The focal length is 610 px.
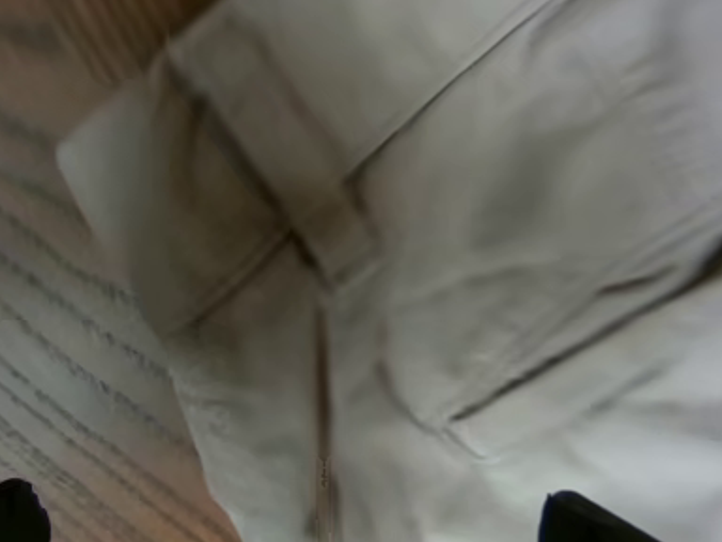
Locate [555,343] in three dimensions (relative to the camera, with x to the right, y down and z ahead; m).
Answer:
(0.050, 0.019, 0.164)

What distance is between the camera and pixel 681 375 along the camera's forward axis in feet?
0.57

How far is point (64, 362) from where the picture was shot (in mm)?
146

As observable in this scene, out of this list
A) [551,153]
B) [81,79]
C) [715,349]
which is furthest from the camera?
[715,349]

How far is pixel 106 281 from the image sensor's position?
0.464 feet

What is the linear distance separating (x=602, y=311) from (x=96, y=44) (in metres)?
0.14

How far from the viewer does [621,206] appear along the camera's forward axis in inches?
6.19

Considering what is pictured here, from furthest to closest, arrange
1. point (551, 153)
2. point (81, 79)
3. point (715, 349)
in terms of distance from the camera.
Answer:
point (715, 349) → point (551, 153) → point (81, 79)

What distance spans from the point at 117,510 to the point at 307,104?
120 millimetres

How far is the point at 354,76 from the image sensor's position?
13.8cm

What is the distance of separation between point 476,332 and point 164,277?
79mm

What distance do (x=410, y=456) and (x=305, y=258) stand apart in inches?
2.51

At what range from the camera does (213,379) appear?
0.500 feet

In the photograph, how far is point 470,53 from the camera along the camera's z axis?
141mm

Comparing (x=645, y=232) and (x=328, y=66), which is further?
(x=645, y=232)

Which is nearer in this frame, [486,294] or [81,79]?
[81,79]

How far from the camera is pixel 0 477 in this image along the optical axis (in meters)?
0.15

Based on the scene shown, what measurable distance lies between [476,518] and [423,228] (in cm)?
8.7

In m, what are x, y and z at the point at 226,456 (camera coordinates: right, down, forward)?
(-0.036, 0.050, 0.159)

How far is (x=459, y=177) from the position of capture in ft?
0.49

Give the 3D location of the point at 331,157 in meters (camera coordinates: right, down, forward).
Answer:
(-0.007, -0.026, 0.142)

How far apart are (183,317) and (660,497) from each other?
0.15 meters

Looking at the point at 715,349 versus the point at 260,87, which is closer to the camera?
the point at 260,87
